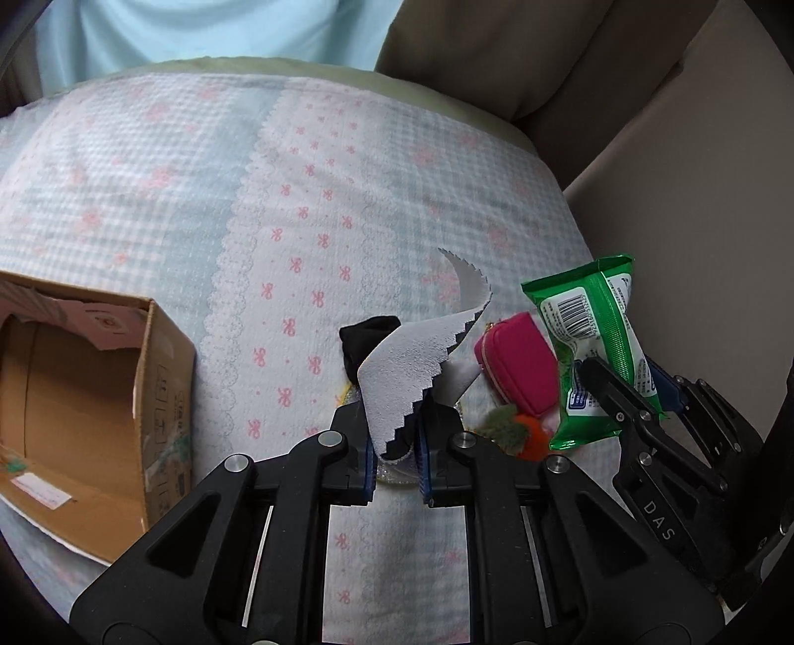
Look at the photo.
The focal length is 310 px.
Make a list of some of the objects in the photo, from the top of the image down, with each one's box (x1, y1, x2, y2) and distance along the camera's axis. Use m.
pink zipper pouch: [474, 312, 559, 417], 0.268 m
orange plush toy: [475, 404, 552, 461], 0.221 m

